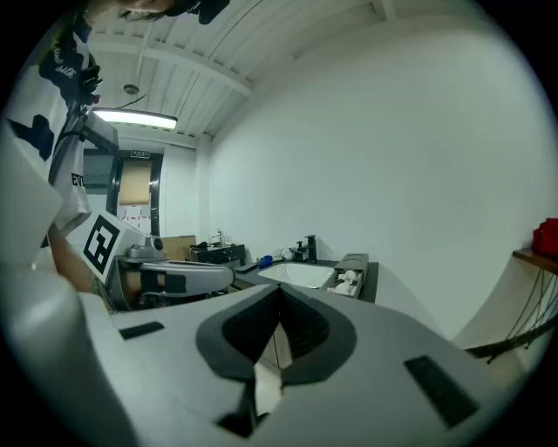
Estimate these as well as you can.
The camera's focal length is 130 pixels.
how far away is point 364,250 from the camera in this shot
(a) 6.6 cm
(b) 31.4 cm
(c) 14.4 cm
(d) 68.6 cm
(d) 68.6 cm

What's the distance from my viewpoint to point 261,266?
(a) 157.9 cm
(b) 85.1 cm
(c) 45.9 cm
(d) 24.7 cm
(b) 85.1 cm

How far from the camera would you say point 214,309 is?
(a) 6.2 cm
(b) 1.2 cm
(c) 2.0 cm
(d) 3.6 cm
(a) 6.2 cm

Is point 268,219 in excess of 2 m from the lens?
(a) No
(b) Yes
(a) No

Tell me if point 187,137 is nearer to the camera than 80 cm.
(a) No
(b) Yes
(a) No

